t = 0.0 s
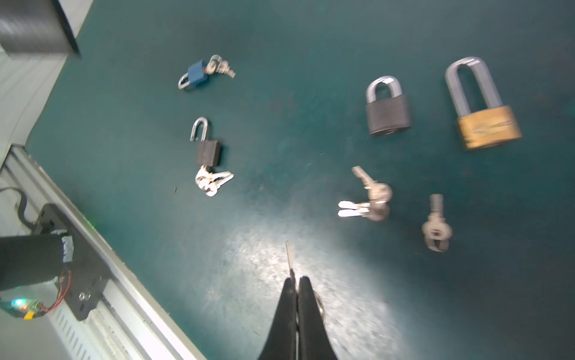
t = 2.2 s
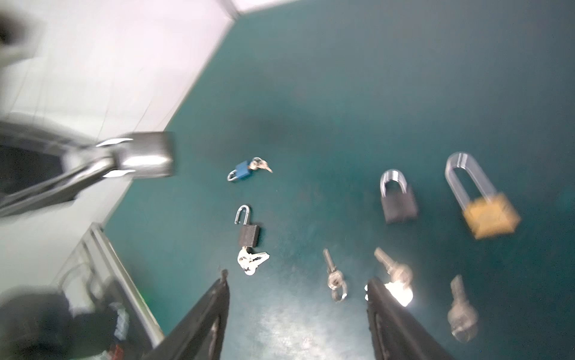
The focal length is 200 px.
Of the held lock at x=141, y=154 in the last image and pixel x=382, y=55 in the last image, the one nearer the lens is the held lock at x=141, y=154 in the last image.
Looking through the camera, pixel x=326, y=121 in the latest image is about 13in away.
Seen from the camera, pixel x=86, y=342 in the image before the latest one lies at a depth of 10in.
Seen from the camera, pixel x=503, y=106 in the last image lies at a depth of 8in.
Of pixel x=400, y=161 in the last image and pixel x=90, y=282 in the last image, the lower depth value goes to pixel x=400, y=161 in the last image.
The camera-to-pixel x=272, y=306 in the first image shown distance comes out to 8in.
